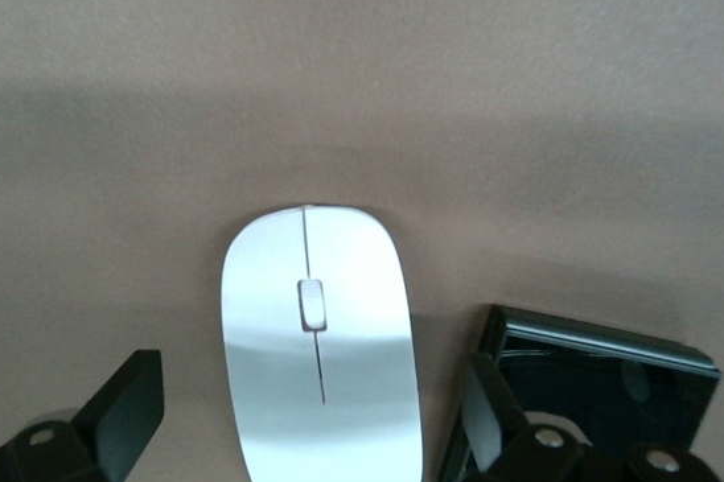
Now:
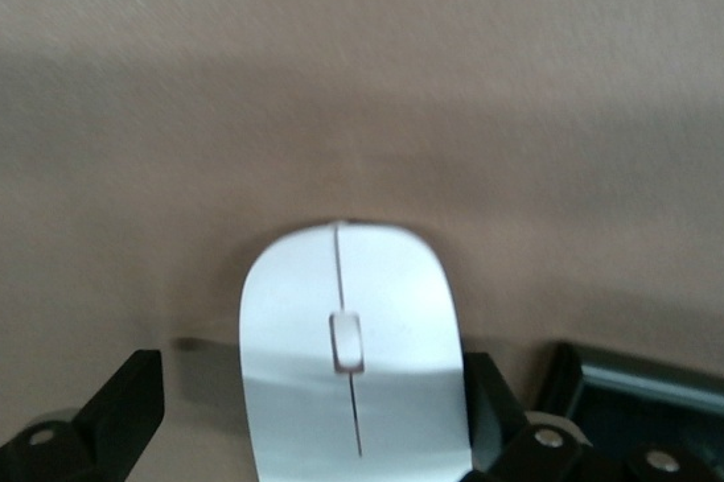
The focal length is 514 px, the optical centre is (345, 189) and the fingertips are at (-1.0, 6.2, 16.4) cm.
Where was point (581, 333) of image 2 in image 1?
[509, 296]
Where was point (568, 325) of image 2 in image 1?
[498, 289]
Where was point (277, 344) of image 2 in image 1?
[254, 310]
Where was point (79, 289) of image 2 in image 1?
[83, 280]
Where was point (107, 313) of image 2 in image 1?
[107, 299]
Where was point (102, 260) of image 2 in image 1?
[102, 252]
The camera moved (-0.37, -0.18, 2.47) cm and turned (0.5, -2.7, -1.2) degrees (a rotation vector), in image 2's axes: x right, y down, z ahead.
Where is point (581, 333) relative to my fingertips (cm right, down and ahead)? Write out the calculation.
In image 1: (509, 296)
Lens distortion: small
With the camera's turn undone = (509, 296) rotated by (-0.5, 2.7, 1.2) degrees = (534, 306)
Disparity in x = 534 - 581 = -47 px
Pixels from centre = 534 - 345 = 189 px
Depth = (focal length * move right - pixels from centre * move ahead) / disparity = (514 * (-0.37) - 189 * 2.47) / (-47) = (-190.18 - 466.83) / (-47) = -657.01 / (-47) = 14.0 cm
Right of the camera = (x - centre x) * depth / focal length = (581 - 345) * 14.0 / 514 = 6.4 cm
Down from the camera = (y - centre y) * depth / focal length = (333 - 189) * 14.0 / 514 = 3.9 cm
Offset = (right, down, depth) - fingertips = (6.4, 3.9, 14.0) - (-1.0, 6.2, 16.4) = (7.4, -2.3, -2.4) cm
Between the fingers? no
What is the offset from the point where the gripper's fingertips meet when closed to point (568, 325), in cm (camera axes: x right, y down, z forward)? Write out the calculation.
In image 1: (498, 289)
Lens distortion: small
With the camera's turn undone = (498, 289) rotated by (-0.5, 2.7, 1.2) degrees = (523, 299)
Disparity in x = 523 - 568 = -45 px
Pixels from centre = 523 - 345 = 178 px
Depth = (focal length * move right - pixels from centre * move ahead) / disparity = (514 * (-0.37) - 178 * 2.47) / (-45) = (-190.18 - 439.66) / (-45) = -629.84 / (-45) = 14.0 cm
Right of the camera = (x - centre x) * depth / focal length = (568 - 345) * 14.0 / 514 = 6.1 cm
Down from the camera = (y - centre y) * depth / focal length = (325 - 189) * 14.0 / 514 = 3.7 cm
Offset = (right, down, depth) - fingertips = (6.1, 3.7, 14.0) - (-1.0, 6.2, 16.4) = (7.1, -2.5, -2.4) cm
Between the fingers? no
